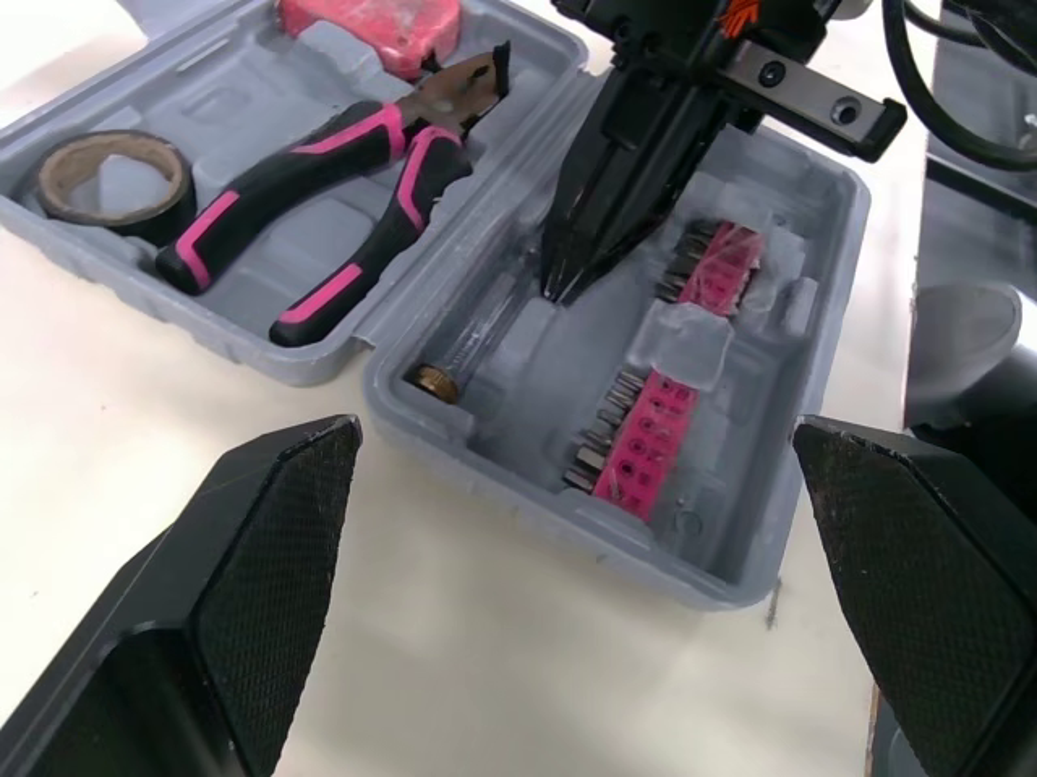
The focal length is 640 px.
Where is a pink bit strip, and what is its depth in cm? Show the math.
Pixel: (341, 282)
Edge pixels: (285, 323), (360, 267)
Size in the image = √((360 − 285)² + (323 − 267)²) = 94 px
Actual size ≈ 2.7 cm
Depth = focal length × actual size ÷ size in the image = 640 × 2.7 ÷ 94 = 18.4 cm
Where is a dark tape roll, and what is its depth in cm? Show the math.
Pixel: (73, 161)
Edge pixels: (43, 160), (195, 201)
Size in the image = √((195 − 43)² + (201 − 160)²) = 157 px
Actual size ≈ 4.5 cm
Depth = focal length × actual size ÷ size in the image = 640 × 4.5 ÷ 157 = 18.3 cm
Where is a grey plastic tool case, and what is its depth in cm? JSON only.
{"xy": [217, 84], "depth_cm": 22.8}
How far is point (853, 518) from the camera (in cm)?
8.6
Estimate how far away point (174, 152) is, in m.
0.200
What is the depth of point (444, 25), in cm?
26.2
